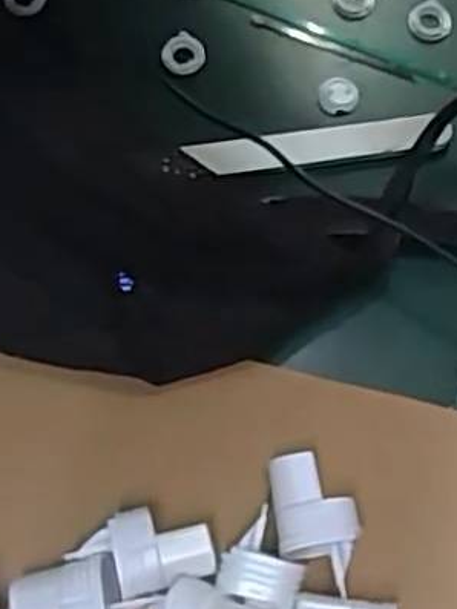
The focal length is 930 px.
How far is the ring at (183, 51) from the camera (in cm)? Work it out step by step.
Edges: (160, 54), (206, 54)
Real size ≈ 2.6 cm
Apparent size = 206 - 160 = 46 px
Distance from the camera = focal length * real size / apparent size = 930 * 2.6 / 46 = 52.6 cm
